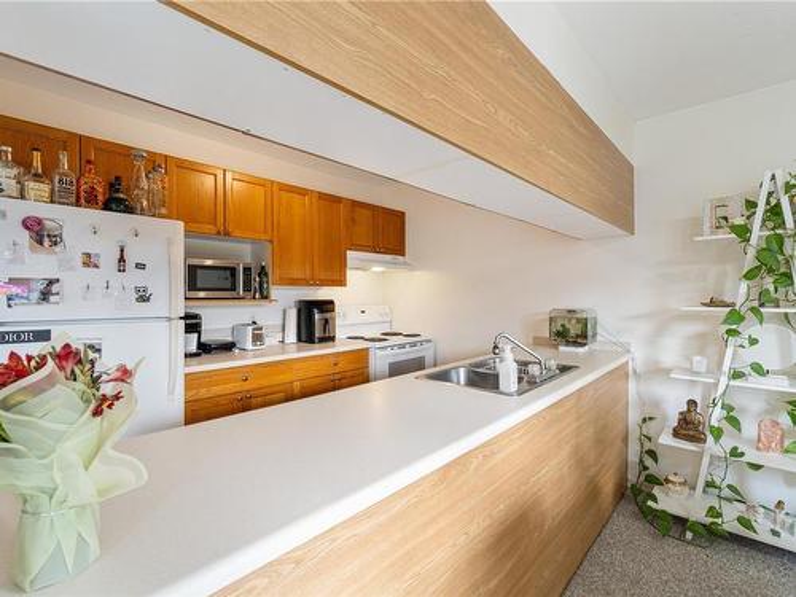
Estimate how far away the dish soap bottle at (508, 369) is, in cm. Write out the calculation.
Endpoints: (506, 343), (507, 394)
True size ~ 20.8 cm
Size in pixels = sqrt((507 - 506)**2 + (394 - 343)**2) = 51 px
Focal length ~ 390 px
Distance from the camera = focal length * true size / size in pixels = 390 * 20.8 / 51 = 159.1 cm
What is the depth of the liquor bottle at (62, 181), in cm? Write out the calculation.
Endpoints: (64, 150), (64, 204)
True size ~ 26.0 cm
Size in pixels = 204 - 150 = 54 px
Distance from the camera = focal length * true size / size in pixels = 390 * 26.0 / 54 = 187.8 cm
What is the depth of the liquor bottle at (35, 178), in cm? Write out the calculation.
Endpoints: (36, 148), (36, 202)
True size ~ 24.4 cm
Size in pixels = 202 - 148 = 54 px
Distance from the camera = focal length * true size / size in pixels = 390 * 24.4 / 54 = 176.2 cm
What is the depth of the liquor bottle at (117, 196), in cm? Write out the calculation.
Endpoints: (117, 175), (117, 212)
True size ~ 19.3 cm
Size in pixels = 212 - 175 = 37 px
Distance from the camera = focal length * true size / size in pixels = 390 * 19.3 / 37 = 203.4 cm
